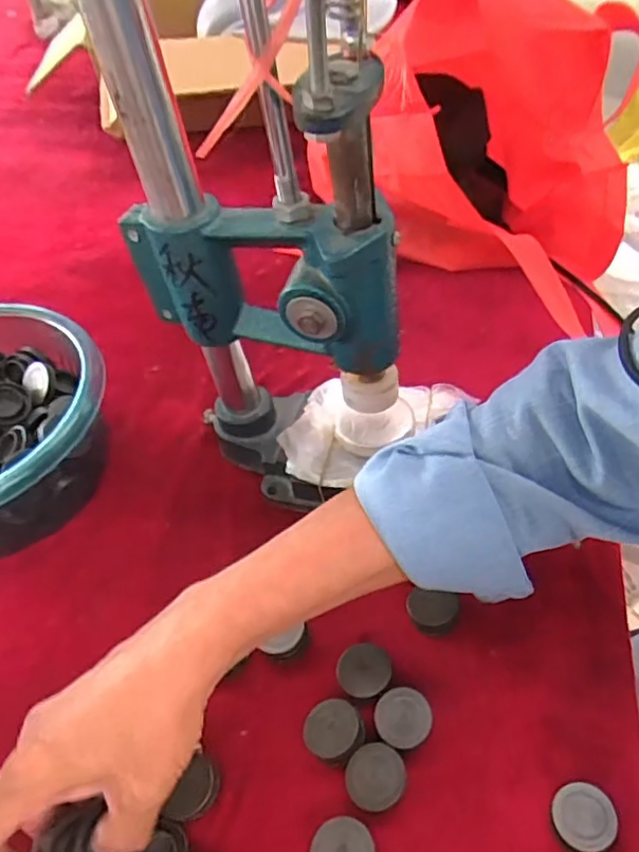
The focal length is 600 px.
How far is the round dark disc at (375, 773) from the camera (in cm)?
33.5
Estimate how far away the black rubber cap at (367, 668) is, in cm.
37.3
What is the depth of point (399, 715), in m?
0.347
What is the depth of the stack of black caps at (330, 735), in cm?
35.1
